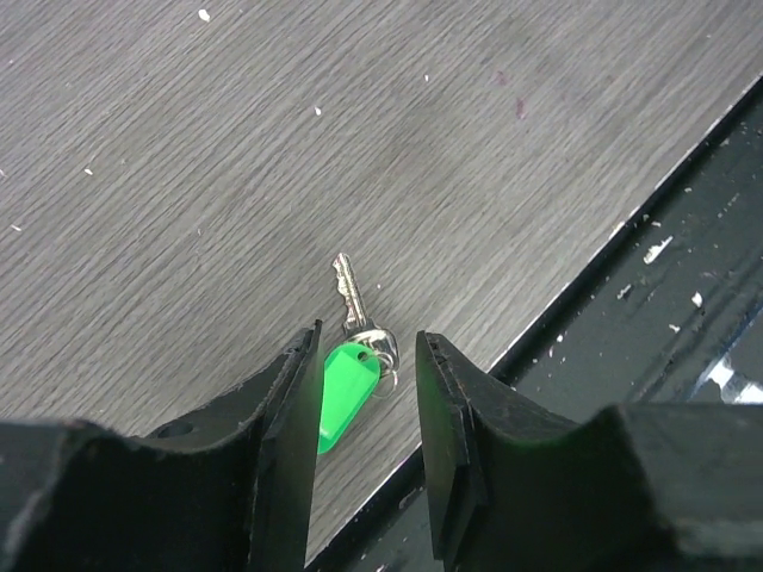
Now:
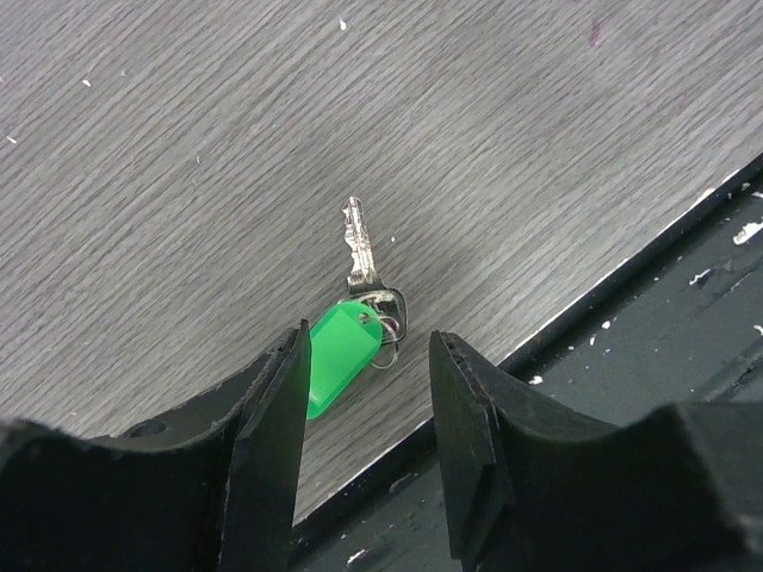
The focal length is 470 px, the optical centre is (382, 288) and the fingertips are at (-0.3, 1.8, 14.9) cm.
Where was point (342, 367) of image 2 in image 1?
[348, 401]
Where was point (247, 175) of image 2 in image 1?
[245, 242]
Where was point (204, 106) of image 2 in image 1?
[201, 185]
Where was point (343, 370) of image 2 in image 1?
[350, 403]
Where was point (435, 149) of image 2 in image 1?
[406, 208]
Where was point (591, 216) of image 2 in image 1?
[537, 251]
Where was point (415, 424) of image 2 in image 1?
[415, 444]
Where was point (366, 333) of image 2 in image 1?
[366, 369]
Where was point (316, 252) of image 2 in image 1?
[313, 303]
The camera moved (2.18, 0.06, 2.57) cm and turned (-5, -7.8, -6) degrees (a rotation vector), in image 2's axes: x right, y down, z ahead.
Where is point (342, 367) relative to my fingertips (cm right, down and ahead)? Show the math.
Same point in image 1: (348, 401)
Lens distortion: small
With the camera's turn undone = (348, 401) rotated by (5, 7.8, 6) degrees = (403, 357)
Parallax in x = 403 − 342 = 61 px
Pixels from centre = 403 − 382 = 21 px
Depth = (focal length × move right − pixels from centre × move ahead) ÷ parallax = (470 × 2.18 − 21 × 2.57) ÷ 61 = (1024.6 − 53.97) ÷ 61 = 970.63 ÷ 61 = 15.9 cm
Right of the camera = (x − centre x) × depth ÷ focal length = (342 − 382) × 15.9 ÷ 470 = -1.4 cm
Down from the camera = (y − centre y) × depth ÷ focal length = (367 − 288) × 15.9 ÷ 470 = 2.7 cm
Offset = (right, down, depth) − fingertips = (-1.4, 2.7, 15.9) − (-0.3, 1.8, 14.9) = (-1.1, 0.9, 1.0) cm
If I closed now, would that point be between the fingertips? maybe
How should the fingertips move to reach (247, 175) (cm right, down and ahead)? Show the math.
Same point in image 1: (245, 242)
Lens distortion: small
With the camera's turn undone = (245, 242) rotated by (5, 7.8, 6) degrees = (318, 191)
Parallax in x = 318 − 247 = 71 px
Pixels from centre = 318 − 382 = -64 px
Depth = (focal length × move right − pixels from centre × move ahead) ÷ parallax = (470 × 2.18 − (-64) × 2.57) ÷ 71 = (1024.6 − (-164.48)) ÷ 71 = 1189.08 ÷ 71 = 16.7 cm
Right of the camera = (x − centre x) × depth ÷ focal length = (247 − 382) × 16.7 ÷ 470 = -4.8 cm
Down from the camera = (y − centre y) × depth ÷ focal length = (175 − 288) × 16.7 ÷ 470 = -4.0 cm
Offset = (right, down, depth) − fingertips = (-4.8, -4.0, 16.7) − (-0.3, 1.8, 14.9) = (-4.5, -5.8, 1.8) cm
If I closed now, would that point be between the fingertips? no
